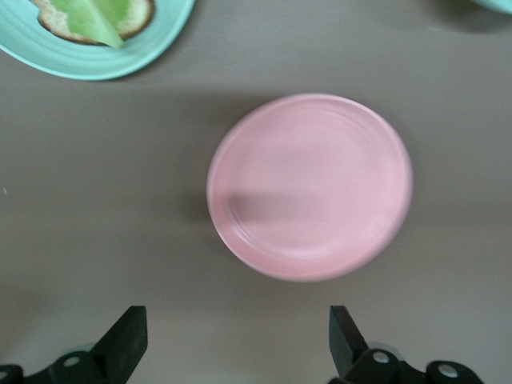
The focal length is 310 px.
### Along the hand's own axes, what displacement gets it to the blue plate at column 26, row 40, in millimetres? No need to be exact.
That's 180 mm left, 180 mm up and 103 mm forward.

### Along the hand's own axes, what displacement gets it to the pink plate at column 310, row 176, in millimetres? No need to be exact.
That's 63 mm right, 68 mm up and 164 mm forward.

